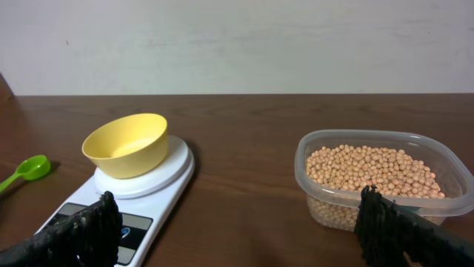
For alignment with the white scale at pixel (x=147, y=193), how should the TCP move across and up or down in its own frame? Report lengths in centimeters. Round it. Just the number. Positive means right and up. -11, -13
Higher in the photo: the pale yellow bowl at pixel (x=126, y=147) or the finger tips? the pale yellow bowl at pixel (x=126, y=147)
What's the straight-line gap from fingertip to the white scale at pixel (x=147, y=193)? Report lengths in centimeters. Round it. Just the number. 24
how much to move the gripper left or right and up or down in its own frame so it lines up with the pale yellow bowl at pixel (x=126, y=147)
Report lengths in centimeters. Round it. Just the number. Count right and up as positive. -17, -11
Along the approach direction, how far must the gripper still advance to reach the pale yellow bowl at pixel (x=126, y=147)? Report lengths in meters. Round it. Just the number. 0.26
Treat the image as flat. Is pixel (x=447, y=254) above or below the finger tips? below
